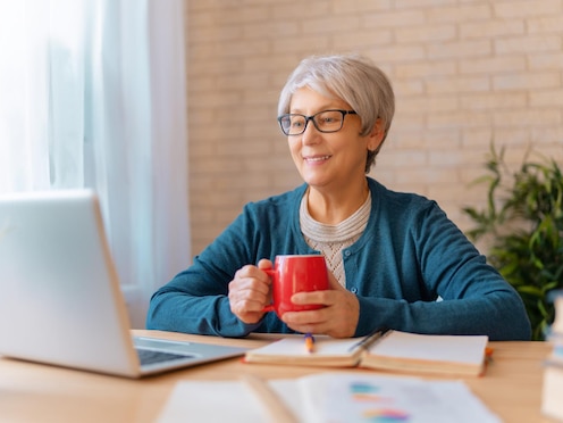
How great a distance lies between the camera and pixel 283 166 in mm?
3680

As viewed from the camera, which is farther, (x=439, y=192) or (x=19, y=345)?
(x=439, y=192)

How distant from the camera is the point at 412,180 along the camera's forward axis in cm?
351

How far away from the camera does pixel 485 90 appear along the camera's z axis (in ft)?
11.2

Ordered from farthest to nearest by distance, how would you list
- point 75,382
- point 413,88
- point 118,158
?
point 413,88 → point 118,158 → point 75,382

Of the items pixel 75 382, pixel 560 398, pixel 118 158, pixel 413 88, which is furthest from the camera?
pixel 413 88

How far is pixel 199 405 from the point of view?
878mm

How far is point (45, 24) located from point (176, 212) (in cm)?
118

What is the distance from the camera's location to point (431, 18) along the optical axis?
3478 mm

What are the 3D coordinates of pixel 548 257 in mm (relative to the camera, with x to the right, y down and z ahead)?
(1133, 195, 3183)

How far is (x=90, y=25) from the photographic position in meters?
2.81

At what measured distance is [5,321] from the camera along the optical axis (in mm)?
1168

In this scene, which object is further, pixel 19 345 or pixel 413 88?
pixel 413 88

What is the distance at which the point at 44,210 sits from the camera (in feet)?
3.26

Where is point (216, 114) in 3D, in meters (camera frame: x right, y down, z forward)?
(-0.33, -0.49, 3.81)

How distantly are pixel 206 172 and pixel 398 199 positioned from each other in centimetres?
208

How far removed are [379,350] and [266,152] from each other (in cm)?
263

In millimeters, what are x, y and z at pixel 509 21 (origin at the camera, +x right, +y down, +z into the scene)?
(1025, -857, 3382)

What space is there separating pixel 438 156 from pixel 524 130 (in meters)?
0.40

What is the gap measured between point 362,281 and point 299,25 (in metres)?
2.17

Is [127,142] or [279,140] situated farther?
[279,140]

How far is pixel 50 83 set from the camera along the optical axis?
8.18ft

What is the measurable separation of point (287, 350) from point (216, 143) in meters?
2.70
